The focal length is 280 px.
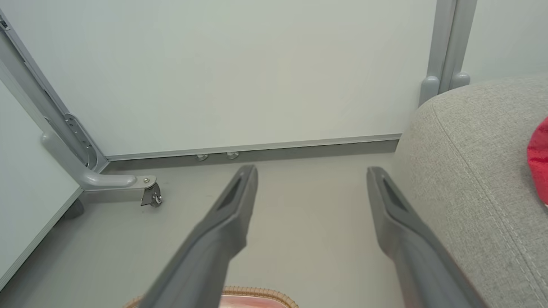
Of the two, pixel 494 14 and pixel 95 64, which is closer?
pixel 494 14

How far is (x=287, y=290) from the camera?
0.510 m

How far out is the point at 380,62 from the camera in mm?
583

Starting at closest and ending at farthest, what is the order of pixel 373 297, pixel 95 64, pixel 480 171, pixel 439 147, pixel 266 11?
pixel 480 171 → pixel 439 147 → pixel 373 297 → pixel 266 11 → pixel 95 64

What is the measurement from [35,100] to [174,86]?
0.320 meters

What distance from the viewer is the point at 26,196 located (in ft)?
2.056

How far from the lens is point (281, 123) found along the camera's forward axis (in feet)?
2.329

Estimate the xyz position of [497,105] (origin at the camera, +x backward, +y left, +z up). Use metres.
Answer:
(-0.292, -0.258, 0.057)

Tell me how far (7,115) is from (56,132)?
12.8 centimetres

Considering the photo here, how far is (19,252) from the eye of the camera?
60.9 centimetres

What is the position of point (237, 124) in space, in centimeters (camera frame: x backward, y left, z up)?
(-72.8, 9.4, 7.7)

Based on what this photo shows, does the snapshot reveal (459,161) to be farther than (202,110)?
No

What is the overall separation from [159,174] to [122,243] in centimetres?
23.3

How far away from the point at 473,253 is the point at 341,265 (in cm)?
33.5

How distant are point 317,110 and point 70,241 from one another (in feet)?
2.285

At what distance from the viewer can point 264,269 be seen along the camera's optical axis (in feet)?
1.820

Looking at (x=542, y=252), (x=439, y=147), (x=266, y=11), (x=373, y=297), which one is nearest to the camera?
(x=542, y=252)

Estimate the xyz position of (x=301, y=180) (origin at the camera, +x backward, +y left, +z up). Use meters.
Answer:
(-0.722, -0.072, -0.071)

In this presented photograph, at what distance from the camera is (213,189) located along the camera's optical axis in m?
0.765

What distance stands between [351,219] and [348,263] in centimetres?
10.5

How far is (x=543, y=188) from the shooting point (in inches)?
7.47

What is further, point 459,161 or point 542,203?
point 459,161

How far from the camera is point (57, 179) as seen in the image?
2.285 ft
